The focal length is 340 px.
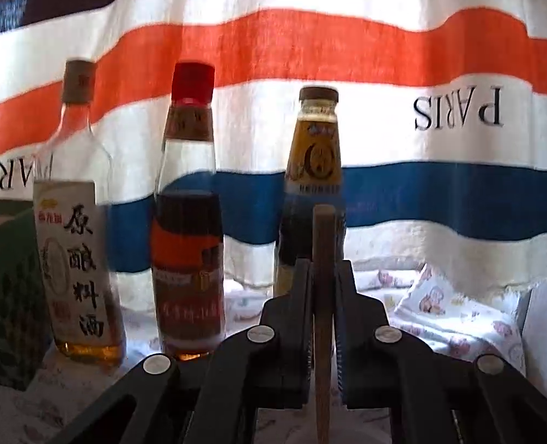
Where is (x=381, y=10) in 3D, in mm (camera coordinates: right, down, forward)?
(101, -205, 265)

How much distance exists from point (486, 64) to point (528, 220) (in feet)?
0.464

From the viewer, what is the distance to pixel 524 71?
0.686 feet

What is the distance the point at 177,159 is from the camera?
0.254 m

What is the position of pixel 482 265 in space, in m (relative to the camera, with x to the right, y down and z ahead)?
(0.174, 0.042, 0.242)

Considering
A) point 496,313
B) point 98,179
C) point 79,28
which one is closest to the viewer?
point 98,179

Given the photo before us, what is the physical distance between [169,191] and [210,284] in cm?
8.1

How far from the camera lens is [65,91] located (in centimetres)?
21.6

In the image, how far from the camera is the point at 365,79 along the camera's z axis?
28.2 cm

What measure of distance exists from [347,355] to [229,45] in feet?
0.911

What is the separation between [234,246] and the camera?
1.015ft

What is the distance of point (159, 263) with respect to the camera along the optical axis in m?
0.258

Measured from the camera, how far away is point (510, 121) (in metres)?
0.214

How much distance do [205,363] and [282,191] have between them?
0.711 feet

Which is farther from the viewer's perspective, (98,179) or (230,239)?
(230,239)

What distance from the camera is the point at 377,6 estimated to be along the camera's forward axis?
0.262 meters

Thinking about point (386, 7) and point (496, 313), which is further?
point (496, 313)
